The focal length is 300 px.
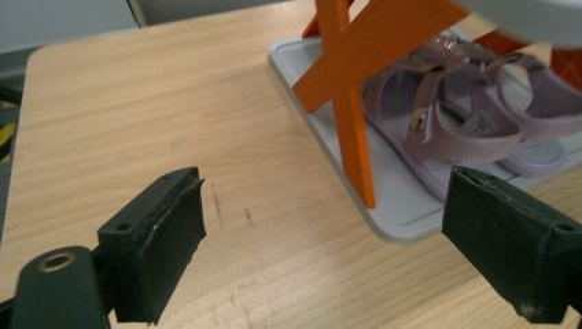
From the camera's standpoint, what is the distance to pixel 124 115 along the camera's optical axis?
284 millimetres

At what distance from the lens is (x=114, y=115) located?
283 millimetres

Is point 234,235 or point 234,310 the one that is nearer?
point 234,310

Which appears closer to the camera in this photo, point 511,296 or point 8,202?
point 511,296

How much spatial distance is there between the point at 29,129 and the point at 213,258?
0.719 ft

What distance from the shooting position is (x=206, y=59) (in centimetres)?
33.9

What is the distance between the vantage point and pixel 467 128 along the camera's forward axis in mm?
231

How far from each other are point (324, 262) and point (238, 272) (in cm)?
6.0

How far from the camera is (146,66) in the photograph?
0.328m

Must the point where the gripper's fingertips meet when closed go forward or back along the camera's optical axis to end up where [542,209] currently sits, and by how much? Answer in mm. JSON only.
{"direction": "back", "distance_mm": 44}

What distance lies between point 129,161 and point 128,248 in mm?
219

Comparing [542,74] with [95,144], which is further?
[95,144]

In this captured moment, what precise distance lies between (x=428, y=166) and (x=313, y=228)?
9.9 cm

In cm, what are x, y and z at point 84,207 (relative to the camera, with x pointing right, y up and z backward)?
(-15.8, -3.3, -22.6)

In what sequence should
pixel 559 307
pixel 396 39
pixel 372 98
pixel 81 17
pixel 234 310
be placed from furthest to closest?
pixel 81 17 > pixel 372 98 > pixel 234 310 > pixel 396 39 > pixel 559 307

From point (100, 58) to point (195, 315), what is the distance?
305 mm

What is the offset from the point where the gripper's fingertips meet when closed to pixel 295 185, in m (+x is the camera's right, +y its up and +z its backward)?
(-0.006, -0.010, -0.130)

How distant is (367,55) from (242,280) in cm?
16.0

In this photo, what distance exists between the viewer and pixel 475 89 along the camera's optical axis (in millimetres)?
226

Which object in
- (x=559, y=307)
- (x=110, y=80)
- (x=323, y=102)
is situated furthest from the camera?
(x=110, y=80)

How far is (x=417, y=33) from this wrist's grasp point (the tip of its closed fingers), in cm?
8.0

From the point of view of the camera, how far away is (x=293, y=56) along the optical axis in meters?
0.329

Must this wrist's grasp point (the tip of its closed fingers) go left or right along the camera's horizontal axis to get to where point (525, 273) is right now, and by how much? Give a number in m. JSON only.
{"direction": "right", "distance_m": 0.045}

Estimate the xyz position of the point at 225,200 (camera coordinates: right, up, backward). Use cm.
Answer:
(-5.1, -2.8, -23.3)

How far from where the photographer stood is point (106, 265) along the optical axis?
0.062m

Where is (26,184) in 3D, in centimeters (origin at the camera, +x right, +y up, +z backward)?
(-21.2, -1.6, -23.7)

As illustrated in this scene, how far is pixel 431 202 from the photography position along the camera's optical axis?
0.226m
